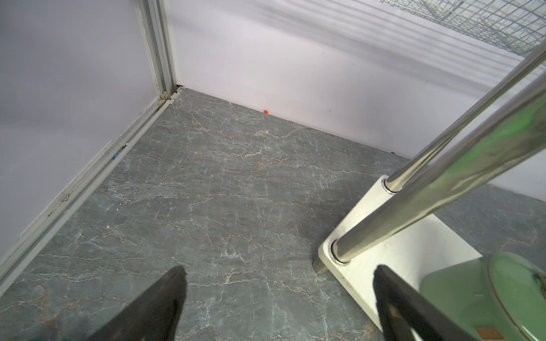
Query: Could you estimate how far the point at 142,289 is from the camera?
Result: 0.223 meters
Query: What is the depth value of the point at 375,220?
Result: 0.169 meters
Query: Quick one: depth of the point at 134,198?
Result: 0.280 meters
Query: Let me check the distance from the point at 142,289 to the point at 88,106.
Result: 0.279 meters
